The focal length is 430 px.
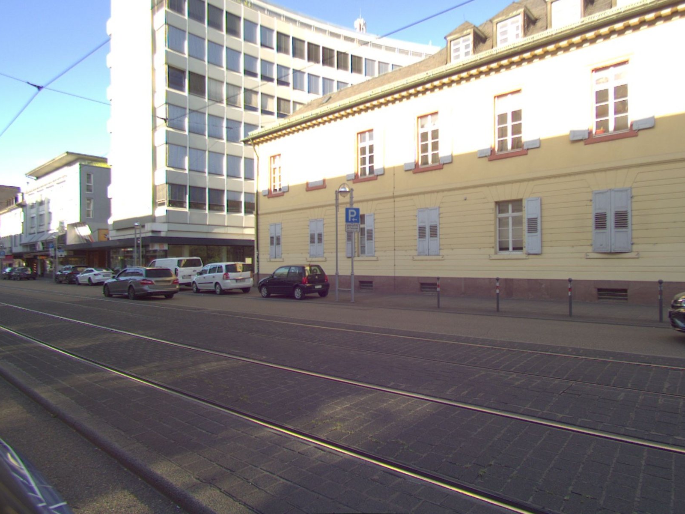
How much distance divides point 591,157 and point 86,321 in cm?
1596

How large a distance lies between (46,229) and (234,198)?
34.6 meters

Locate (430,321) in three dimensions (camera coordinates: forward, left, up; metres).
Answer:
(10.96, -2.29, -1.64)

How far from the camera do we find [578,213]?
46.9 feet

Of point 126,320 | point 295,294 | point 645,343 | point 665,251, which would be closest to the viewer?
point 645,343

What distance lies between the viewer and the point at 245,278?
22.2 meters

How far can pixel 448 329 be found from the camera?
9.65m

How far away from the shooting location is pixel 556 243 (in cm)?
1476

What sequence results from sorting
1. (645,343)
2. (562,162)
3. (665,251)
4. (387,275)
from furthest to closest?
(387,275) > (562,162) > (665,251) > (645,343)

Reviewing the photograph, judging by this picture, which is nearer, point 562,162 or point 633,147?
point 633,147

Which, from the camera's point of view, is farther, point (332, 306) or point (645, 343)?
point (332, 306)

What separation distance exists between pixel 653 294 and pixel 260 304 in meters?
13.8

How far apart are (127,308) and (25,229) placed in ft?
209

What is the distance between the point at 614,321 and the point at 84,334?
12.2 metres

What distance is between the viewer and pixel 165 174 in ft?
117

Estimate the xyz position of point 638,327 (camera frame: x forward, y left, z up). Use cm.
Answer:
(955, -684, -157)

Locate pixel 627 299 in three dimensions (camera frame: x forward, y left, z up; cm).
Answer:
(1339, -921, -132)

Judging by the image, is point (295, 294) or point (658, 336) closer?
point (658, 336)

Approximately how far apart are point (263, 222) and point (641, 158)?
19523mm

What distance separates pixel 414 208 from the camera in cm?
1878

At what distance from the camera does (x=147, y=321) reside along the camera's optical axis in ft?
36.5

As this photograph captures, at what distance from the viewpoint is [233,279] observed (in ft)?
71.2

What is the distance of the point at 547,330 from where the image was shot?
363 inches
